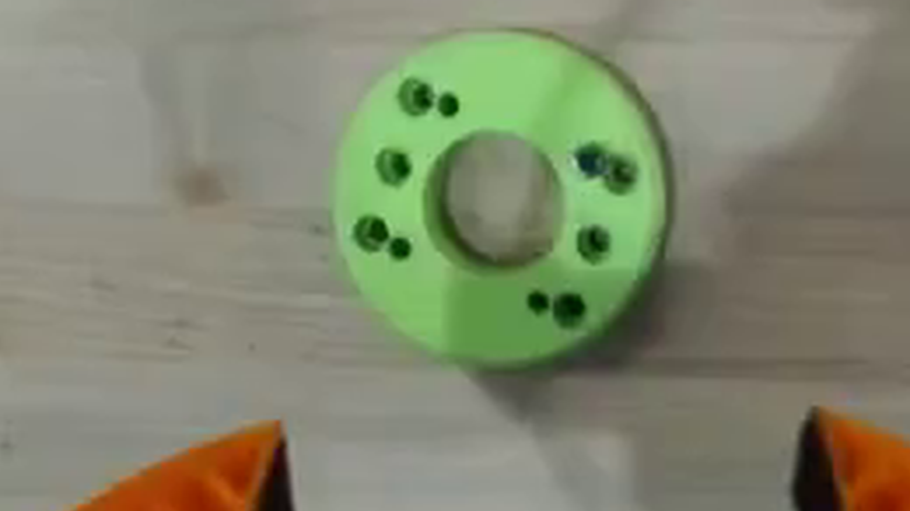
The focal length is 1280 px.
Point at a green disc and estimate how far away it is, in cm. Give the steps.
Pixel: (484, 85)
Edge pixels: (334, 199), (666, 199)
Apparent size = 666 − 334 = 332 px
Physical size ≈ 8.9 cm
Depth = focal length × physical size ÷ apparent size = 1280 × 8.9 ÷ 332 = 34.3 cm
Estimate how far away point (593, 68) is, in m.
0.329
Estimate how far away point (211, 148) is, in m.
0.368
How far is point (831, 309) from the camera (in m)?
0.351
